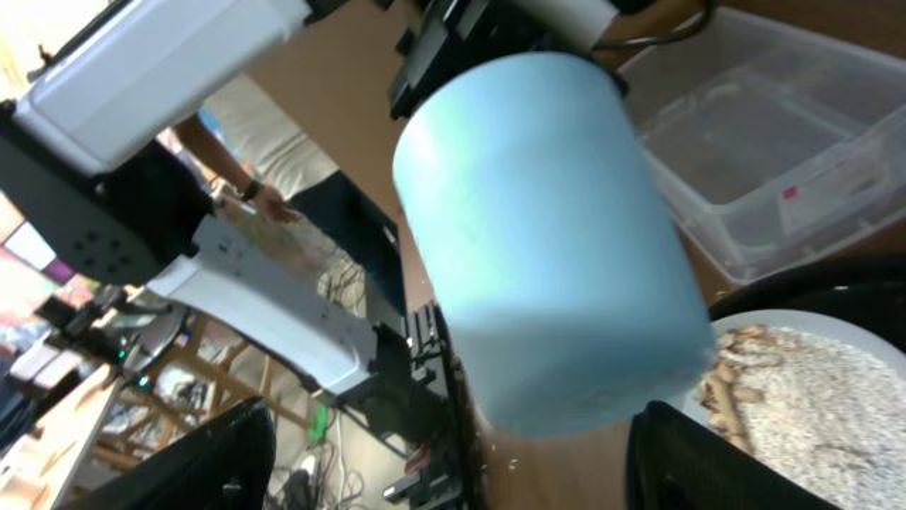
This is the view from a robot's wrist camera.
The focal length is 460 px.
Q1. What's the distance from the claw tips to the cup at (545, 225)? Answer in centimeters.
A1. 4.9

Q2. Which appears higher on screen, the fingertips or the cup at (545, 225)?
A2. the cup at (545, 225)

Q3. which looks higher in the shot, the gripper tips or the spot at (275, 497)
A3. the gripper tips

